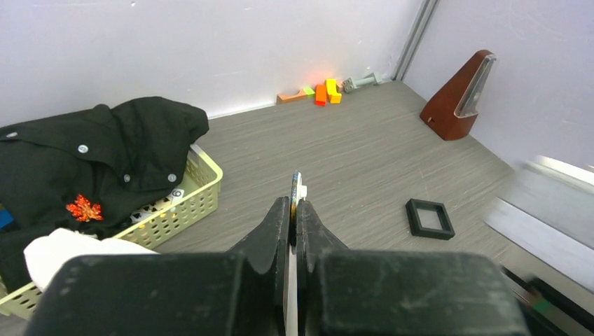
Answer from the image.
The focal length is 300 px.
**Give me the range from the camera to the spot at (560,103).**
61.6 cm

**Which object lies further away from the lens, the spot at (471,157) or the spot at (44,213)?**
the spot at (471,157)

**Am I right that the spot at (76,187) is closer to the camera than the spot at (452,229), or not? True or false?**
true

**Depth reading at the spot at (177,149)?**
46.1 cm

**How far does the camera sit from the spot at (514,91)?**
68.1 cm

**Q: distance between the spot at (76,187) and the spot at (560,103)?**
88.9 cm

